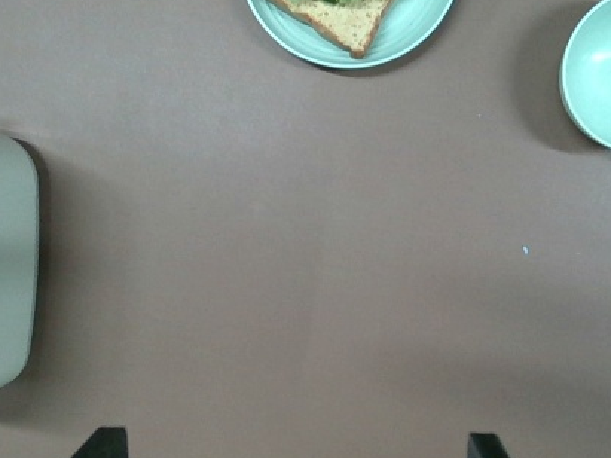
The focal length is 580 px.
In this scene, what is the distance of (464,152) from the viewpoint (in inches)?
21.00

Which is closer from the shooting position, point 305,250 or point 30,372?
point 305,250

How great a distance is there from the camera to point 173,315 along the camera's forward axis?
576 millimetres

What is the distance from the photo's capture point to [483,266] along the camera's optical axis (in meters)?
0.539

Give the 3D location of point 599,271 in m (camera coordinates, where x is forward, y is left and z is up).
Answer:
(0.527, -0.278, -0.040)

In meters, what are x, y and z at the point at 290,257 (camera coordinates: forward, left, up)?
(0.559, 0.014, -0.028)

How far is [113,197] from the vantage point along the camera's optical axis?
573 mm

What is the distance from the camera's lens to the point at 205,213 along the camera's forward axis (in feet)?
1.852

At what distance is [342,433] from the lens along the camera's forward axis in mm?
567

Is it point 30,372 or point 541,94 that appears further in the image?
point 30,372

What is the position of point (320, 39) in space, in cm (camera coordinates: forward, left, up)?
(53.3, -1.4, 17.4)

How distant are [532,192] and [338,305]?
21.3 cm

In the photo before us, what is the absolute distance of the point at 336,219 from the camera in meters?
0.551

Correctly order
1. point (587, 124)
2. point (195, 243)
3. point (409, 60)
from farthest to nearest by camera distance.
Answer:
point (195, 243), point (409, 60), point (587, 124)

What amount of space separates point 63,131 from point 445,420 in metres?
0.467

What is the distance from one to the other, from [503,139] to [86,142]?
398mm

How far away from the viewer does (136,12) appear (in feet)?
1.826

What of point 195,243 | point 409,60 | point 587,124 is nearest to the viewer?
point 587,124

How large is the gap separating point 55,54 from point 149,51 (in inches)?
3.63

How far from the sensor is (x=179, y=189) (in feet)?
1.856

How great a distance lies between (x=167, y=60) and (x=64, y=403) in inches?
14.19

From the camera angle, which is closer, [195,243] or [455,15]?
[455,15]
